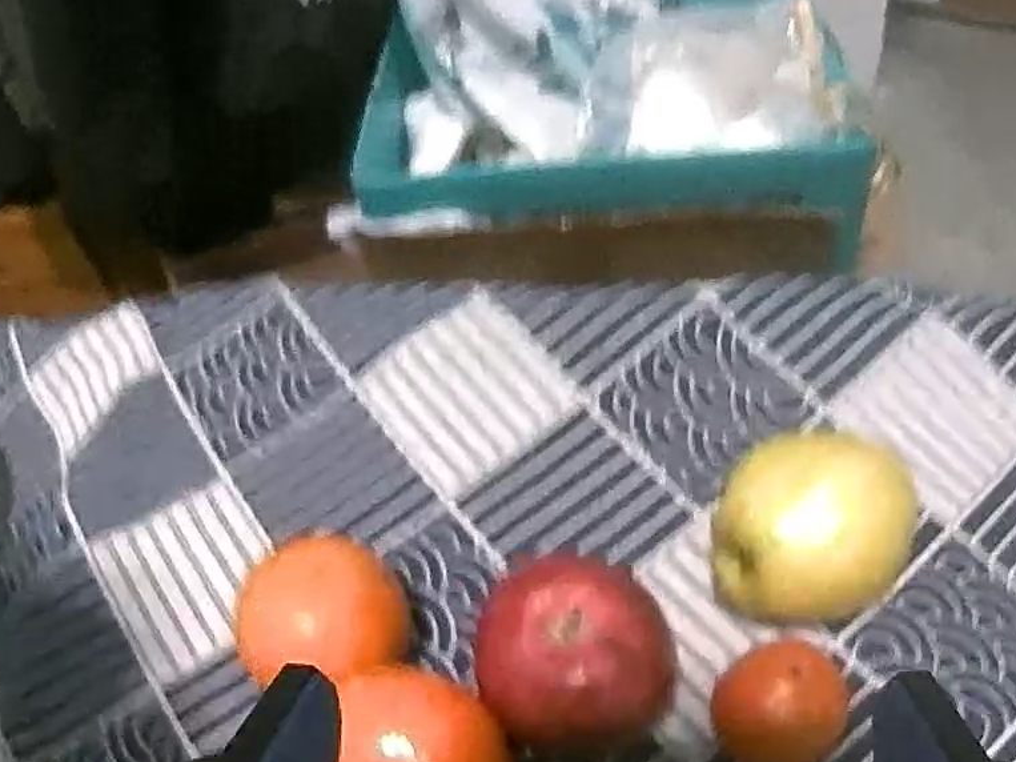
width of the apple at (577, 661) in cm? Number only.

6.4

Tell me how far into the scene the apple at (577, 661) sits, measured from the camera. In cm, please. Number only.

24.6

